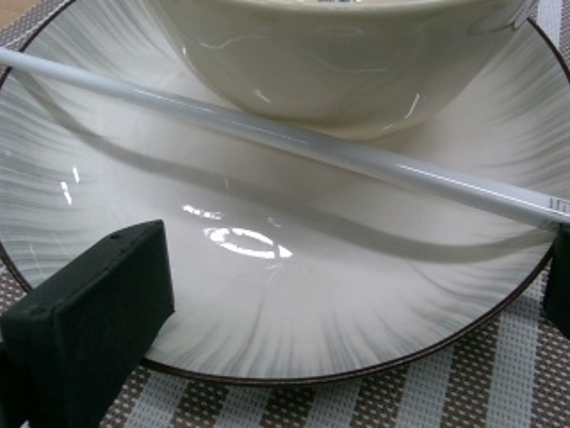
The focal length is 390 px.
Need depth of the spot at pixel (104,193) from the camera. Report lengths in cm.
approx. 13.3 cm
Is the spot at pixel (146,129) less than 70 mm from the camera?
no
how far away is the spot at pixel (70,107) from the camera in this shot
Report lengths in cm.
approx. 14.3 cm
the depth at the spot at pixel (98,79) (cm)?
approx. 12.9 cm
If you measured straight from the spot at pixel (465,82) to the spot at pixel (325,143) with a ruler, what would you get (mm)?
approx. 41 mm
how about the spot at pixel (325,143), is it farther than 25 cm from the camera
no
